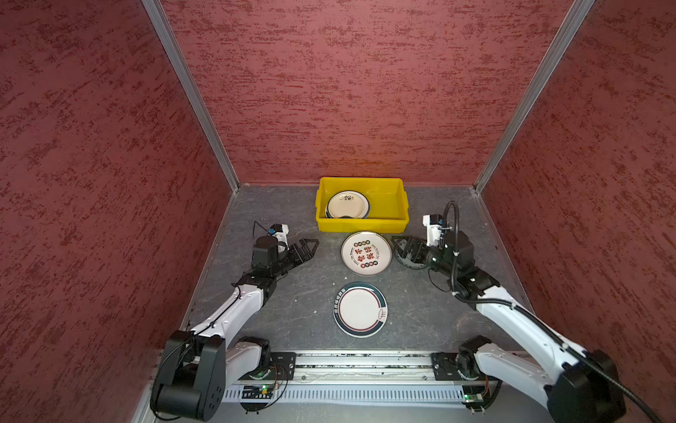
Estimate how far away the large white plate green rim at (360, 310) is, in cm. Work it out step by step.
True size ≈ 18.3 cm
Edge pixels: (341, 329), (380, 290)
Size in the image = √((380 - 341)² + (329 - 290)²) = 55 px
Focal length ≈ 250 px
Distance from the camera = focal length × true size / size in the image = 250 × 18.3 / 55 = 83.2 cm
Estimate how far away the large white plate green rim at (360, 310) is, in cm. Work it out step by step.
True size ≈ 17.9 cm
Edge pixels: (341, 290), (380, 329)
Size in the image = √((380 - 341)² + (329 - 290)²) = 55 px
Distance from the camera = focal length × true size / size in the image = 250 × 17.9 / 55 = 81.4 cm
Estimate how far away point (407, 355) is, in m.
0.786
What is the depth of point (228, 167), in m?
1.174
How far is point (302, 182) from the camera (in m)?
1.283
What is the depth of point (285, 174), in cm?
124.4
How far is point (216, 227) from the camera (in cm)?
112.6
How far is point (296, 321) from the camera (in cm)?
84.1
